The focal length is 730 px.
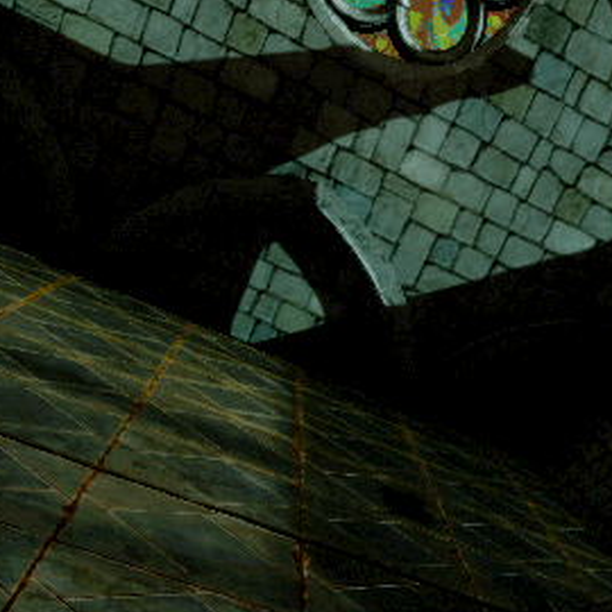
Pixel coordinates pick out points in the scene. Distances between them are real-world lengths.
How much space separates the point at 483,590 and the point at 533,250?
527 cm

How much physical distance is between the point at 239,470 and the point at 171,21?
5504 millimetres

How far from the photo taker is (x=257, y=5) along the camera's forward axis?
8831mm

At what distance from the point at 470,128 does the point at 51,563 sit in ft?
23.7

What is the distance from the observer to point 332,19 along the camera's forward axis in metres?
8.87

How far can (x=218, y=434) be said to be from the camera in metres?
6.09

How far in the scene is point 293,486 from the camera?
5671 mm

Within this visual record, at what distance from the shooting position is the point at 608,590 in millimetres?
6195

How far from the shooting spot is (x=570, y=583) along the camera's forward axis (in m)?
5.98

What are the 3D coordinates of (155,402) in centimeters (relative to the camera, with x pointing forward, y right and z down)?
(621, -124, 85)

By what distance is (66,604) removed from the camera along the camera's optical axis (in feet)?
10.9

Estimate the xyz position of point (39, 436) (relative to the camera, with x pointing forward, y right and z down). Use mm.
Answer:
(4837, -1705, 881)

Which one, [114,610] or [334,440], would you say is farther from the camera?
[334,440]

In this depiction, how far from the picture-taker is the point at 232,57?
8920 mm

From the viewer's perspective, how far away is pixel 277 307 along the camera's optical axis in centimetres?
928

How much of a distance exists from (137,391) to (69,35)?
456cm

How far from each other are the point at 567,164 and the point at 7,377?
22.6 ft

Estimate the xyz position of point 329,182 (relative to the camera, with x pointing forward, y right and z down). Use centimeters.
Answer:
(915, 34, -141)

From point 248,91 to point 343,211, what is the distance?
66.7 inches
